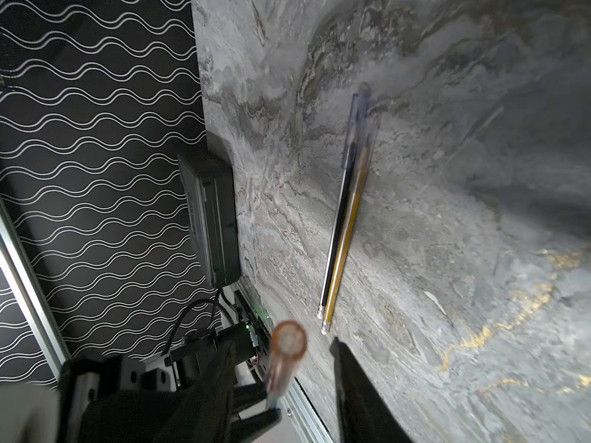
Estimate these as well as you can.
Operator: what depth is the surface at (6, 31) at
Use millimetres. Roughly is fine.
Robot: 378 mm.
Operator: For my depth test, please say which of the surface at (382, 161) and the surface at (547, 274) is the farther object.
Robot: The surface at (382, 161).
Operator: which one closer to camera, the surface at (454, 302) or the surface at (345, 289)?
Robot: The surface at (454, 302).
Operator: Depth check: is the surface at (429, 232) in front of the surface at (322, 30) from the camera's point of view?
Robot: Yes.
